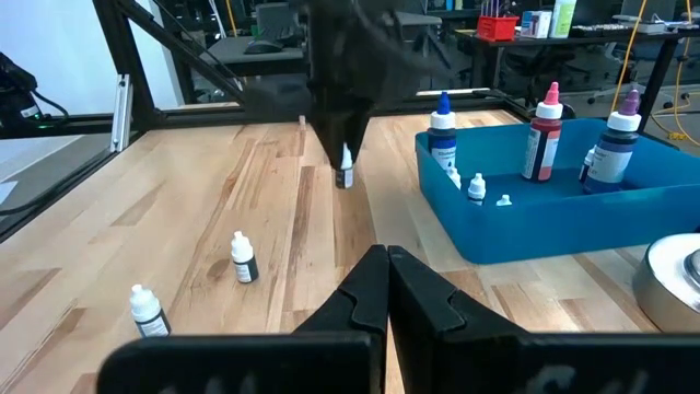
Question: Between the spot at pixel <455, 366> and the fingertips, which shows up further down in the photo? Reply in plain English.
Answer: In the photo, the spot at pixel <455, 366> appears further down.

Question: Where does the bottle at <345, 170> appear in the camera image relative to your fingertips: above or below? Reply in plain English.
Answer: The bottle at <345, 170> appears above the fingertips in the camera image.

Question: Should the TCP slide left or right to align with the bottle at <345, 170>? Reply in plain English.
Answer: The bottle at <345, 170> is positioned to the gripper's left.

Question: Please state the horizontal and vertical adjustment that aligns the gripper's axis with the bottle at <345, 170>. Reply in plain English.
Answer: To line the gripper up with the bottle at <345, 170> in its own frame, it should move 0.017m left and 0.048m down.

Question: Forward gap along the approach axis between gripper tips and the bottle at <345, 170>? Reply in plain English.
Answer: The remaining forward travel before the fingers are even with the bottle at <345, 170> is 0.268m.

